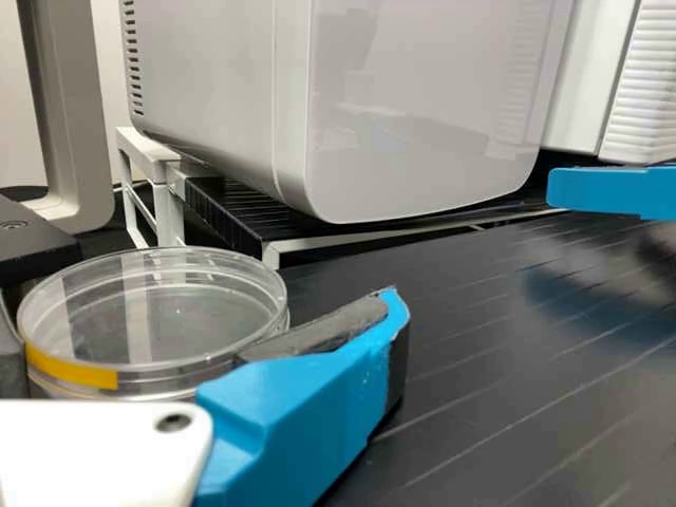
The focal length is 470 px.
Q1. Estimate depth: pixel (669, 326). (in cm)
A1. 21 centimetres

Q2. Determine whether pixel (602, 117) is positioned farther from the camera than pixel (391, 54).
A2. Yes

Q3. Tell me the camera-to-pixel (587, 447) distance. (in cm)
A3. 14 centimetres

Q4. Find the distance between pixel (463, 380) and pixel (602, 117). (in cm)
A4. 36 centimetres

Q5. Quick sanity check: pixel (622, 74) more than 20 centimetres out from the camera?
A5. Yes

